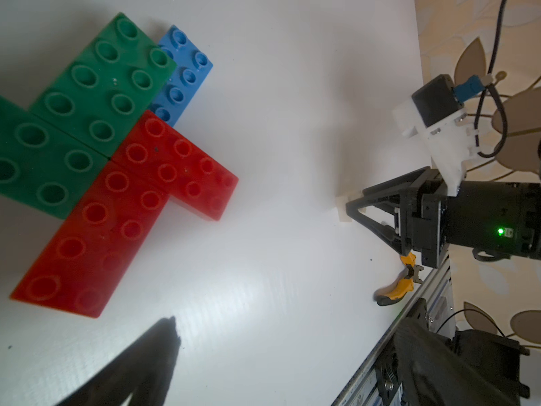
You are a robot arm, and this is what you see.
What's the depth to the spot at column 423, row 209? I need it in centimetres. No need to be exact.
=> around 19 cm
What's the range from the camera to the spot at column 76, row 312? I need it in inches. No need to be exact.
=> around 4 in
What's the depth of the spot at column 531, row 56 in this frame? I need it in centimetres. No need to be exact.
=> around 39 cm
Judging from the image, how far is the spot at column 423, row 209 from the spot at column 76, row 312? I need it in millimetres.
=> around 236 mm
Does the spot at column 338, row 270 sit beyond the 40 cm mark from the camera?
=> no
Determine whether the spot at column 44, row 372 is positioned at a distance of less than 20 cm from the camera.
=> yes
